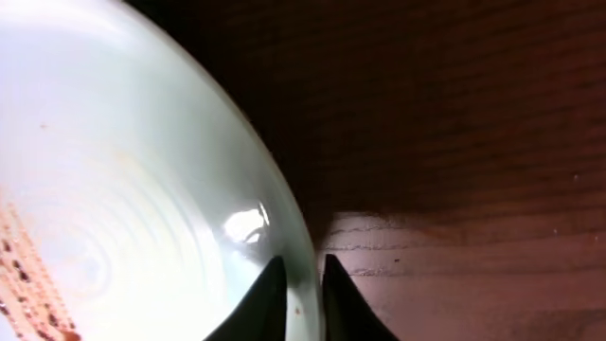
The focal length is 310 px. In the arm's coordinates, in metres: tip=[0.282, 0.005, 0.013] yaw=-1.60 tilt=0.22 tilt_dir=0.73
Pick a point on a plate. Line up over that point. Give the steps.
Plate: at (150, 216)
Where the gripper would land: (300, 277)
Gap right in the image ≈ -0.054 m
Gap up in the image ≈ 0.014 m
Image right, in the arm's axes = (cos(yaw), sin(yaw)) = (cos(-1.60), sin(-1.60)) = (-0.029, -1.000)
Image up, in the arm's axes = (-sin(yaw), cos(yaw)) = (1.000, -0.029)
Move = gap right · image right + gap up · image up = -0.054 · (-0.029, -1.000) + 0.014 · (1.000, -0.029) = (0.016, 0.054) m
New position = tip + move = (0.282, 0.005) + (0.016, 0.054) = (0.298, 0.059) m
Length of the move = √(0.016² + 0.054²) = 0.056 m
Lined up before moving (within 0.02 m)? 0.056 ≥ 0.02, so no
